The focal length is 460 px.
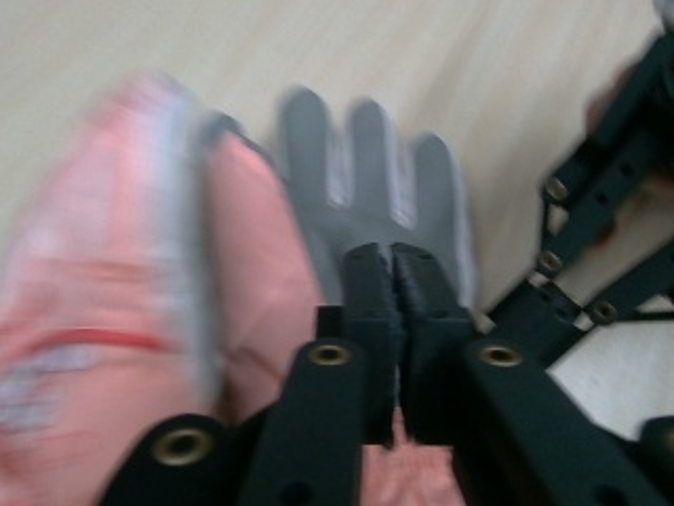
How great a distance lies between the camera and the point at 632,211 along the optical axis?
0.727ft

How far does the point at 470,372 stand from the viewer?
0.224 ft

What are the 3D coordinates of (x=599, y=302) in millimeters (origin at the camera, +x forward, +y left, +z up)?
(134, -78, -15)

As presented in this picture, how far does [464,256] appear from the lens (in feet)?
0.643

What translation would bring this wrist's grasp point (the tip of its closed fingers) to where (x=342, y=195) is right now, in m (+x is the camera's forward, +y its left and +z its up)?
(0.089, 0.009, 0.033)

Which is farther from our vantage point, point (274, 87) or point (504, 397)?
point (274, 87)

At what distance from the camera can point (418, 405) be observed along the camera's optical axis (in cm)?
7.9

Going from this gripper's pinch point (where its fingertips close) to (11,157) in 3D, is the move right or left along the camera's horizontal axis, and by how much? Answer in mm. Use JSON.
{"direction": "left", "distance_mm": 168}

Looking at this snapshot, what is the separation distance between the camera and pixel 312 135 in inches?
8.39

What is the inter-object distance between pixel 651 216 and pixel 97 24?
316 mm

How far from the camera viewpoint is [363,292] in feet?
0.290

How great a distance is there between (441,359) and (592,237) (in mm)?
88

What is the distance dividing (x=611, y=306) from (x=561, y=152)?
13.1 centimetres

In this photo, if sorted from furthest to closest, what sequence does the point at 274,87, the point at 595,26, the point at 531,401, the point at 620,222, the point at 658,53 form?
1. the point at 595,26
2. the point at 274,87
3. the point at 620,222
4. the point at 658,53
5. the point at 531,401

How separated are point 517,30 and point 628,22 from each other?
77 mm

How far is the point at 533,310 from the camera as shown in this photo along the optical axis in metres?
0.140

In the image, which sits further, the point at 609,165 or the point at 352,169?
the point at 352,169

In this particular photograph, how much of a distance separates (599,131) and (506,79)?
0.143 m

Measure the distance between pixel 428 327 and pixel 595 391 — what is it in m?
0.145

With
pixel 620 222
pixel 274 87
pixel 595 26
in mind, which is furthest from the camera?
pixel 595 26

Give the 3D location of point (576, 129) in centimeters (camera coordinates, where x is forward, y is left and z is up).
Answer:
(24.5, -13.0, 6.7)

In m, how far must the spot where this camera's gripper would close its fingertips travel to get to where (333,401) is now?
0.055

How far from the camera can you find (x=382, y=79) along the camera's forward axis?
0.837 ft

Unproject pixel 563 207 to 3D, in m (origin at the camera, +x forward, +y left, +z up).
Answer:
(0.145, -0.073, 0.015)

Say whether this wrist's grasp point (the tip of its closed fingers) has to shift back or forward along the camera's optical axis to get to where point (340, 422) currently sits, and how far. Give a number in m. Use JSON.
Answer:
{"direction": "back", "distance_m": 0.056}

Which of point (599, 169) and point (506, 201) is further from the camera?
point (506, 201)

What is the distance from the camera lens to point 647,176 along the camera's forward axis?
0.439 feet
